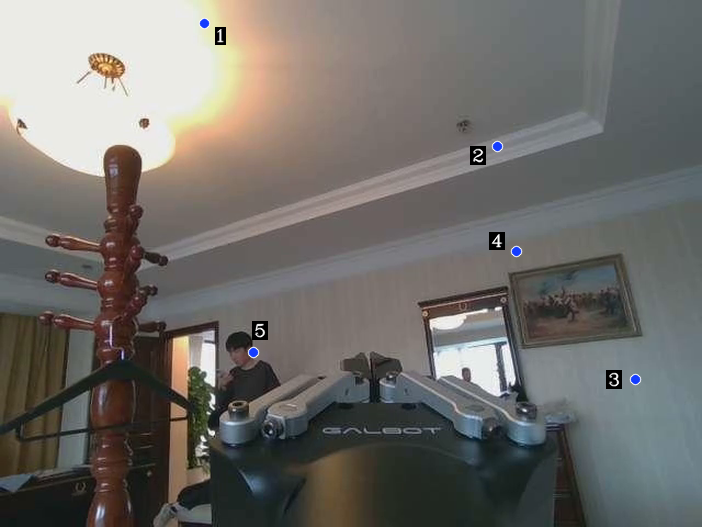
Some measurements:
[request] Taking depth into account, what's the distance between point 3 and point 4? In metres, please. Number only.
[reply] 1.24
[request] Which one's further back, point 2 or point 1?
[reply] point 2
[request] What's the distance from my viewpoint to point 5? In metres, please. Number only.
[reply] 4.51
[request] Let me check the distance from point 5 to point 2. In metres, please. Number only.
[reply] 3.11
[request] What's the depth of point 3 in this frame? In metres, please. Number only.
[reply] 2.97
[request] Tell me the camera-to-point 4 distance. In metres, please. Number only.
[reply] 3.54
